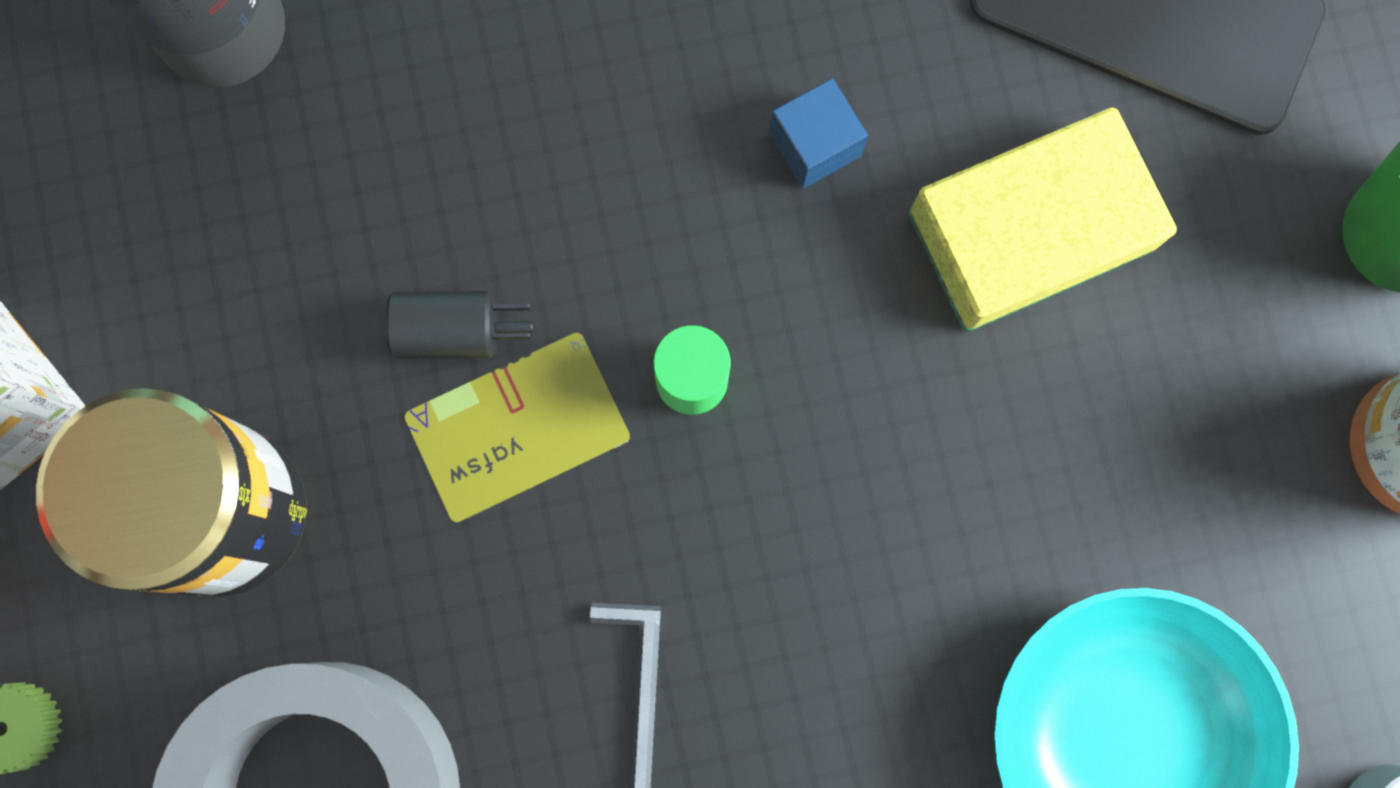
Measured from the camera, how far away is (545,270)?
68.6 centimetres

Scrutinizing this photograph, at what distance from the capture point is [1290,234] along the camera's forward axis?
2.266 ft

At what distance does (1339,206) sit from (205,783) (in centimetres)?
54.6

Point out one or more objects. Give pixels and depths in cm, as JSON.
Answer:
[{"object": "hex key", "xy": [643, 679], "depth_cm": 65.1}, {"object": "block", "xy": [817, 133], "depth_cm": 66.5}]

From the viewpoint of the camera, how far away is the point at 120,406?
564mm

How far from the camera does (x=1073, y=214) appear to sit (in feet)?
2.149

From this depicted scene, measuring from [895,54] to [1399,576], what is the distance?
320 mm

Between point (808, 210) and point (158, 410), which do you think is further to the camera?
point (808, 210)

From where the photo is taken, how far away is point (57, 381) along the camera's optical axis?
26.10 inches

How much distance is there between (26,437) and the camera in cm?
64.3

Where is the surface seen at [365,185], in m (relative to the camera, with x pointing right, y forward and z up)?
(-0.151, 0.692, 0.094)

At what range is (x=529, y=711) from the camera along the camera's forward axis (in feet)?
2.151

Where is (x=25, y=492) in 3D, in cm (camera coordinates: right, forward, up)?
(-29.4, 66.9, -4.3)

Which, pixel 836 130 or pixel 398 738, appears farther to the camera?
pixel 836 130

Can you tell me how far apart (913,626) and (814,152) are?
0.209 meters

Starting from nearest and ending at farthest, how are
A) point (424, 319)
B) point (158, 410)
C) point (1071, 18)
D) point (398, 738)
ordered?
1. point (158, 410)
2. point (398, 738)
3. point (424, 319)
4. point (1071, 18)

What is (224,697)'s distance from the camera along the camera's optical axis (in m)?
0.609

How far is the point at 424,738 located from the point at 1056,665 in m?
0.265
